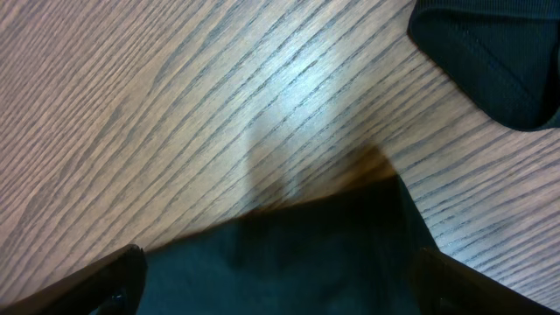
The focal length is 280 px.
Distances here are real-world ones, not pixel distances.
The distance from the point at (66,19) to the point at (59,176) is 10.8 centimeters.
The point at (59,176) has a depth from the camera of 20.5 centimeters.
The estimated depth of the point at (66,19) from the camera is 17.9 centimeters.
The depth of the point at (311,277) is 17.5 centimeters.
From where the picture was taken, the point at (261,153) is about 17.0 centimeters away.
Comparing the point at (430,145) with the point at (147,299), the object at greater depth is the point at (147,299).
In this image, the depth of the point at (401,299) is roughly 16.3 centimeters.
